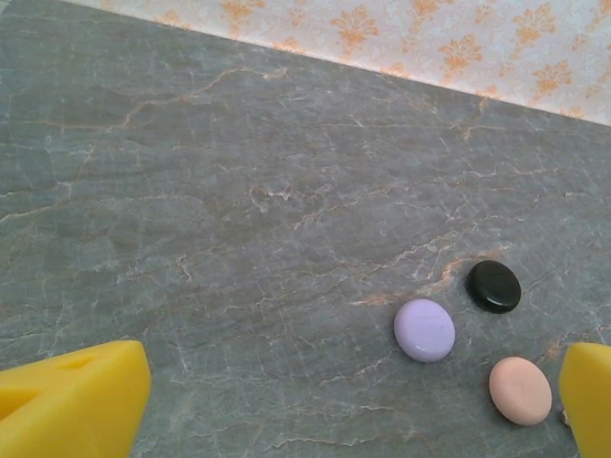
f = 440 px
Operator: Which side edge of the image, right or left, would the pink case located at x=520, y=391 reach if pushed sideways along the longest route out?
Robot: Left
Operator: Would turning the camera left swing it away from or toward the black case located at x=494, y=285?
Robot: Away from
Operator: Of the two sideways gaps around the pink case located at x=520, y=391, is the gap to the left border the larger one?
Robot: Yes
